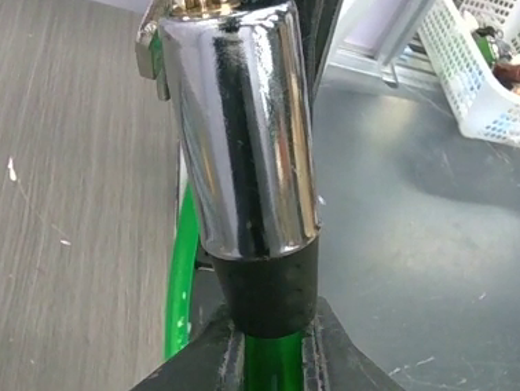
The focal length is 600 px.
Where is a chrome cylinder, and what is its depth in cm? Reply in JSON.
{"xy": [234, 64], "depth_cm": 8.4}
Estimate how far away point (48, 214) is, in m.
0.52
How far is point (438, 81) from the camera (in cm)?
89.1
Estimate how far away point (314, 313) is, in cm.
11.8
